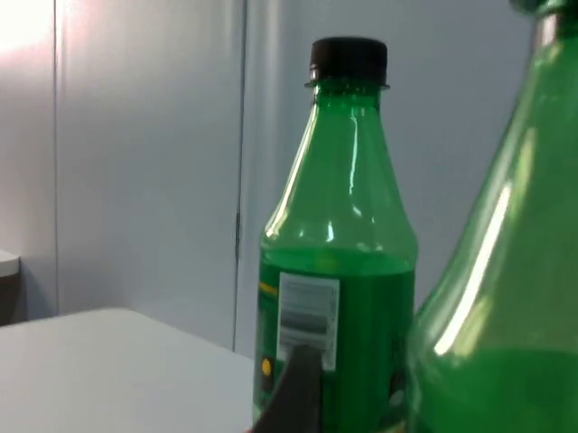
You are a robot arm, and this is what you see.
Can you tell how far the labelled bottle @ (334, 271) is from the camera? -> 195 millimeters
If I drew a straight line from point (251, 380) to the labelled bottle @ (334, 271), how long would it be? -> 318 millimeters
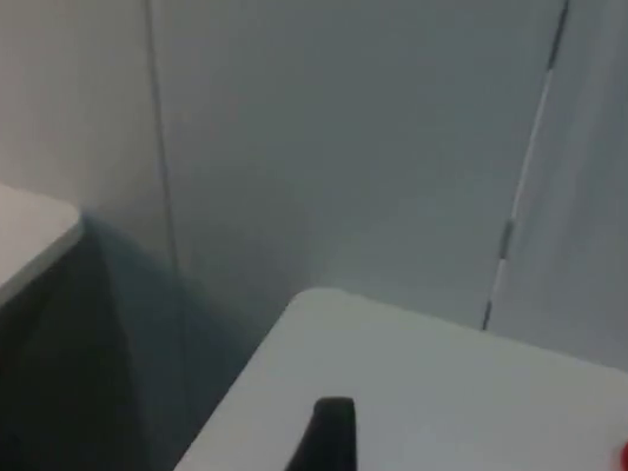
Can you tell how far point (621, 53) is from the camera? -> 560 millimeters
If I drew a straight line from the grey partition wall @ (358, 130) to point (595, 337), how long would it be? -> 314 millimeters
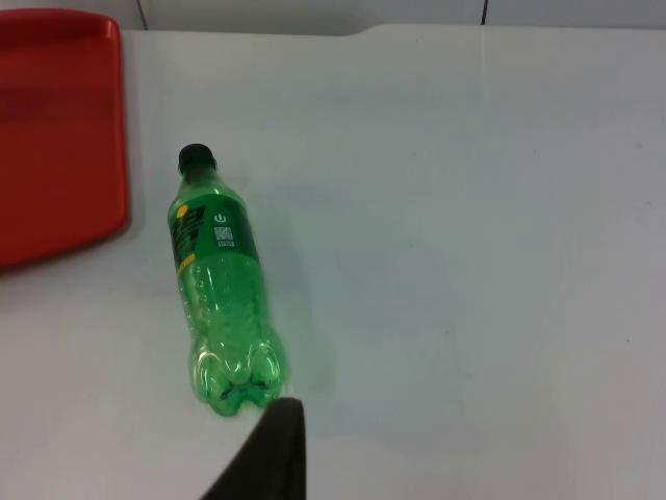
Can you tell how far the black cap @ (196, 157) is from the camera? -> 531 millimeters
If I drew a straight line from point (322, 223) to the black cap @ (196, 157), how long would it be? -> 118 millimeters
